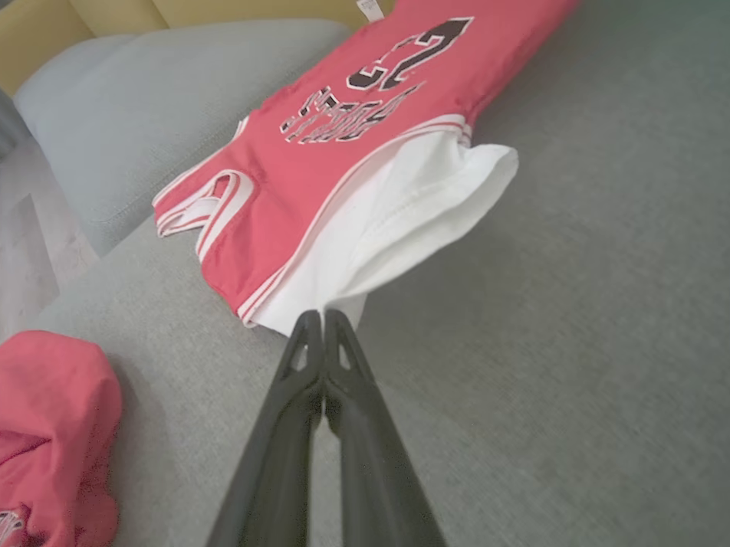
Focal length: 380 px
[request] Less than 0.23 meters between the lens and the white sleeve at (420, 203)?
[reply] Yep.
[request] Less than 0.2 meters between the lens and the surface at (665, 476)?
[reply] Yep.
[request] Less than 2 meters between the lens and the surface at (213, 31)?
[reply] Yep.
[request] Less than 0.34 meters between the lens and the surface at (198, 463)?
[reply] Yep.
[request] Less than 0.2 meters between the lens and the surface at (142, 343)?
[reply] Nope.
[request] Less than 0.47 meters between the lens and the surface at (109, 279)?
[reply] Yep.
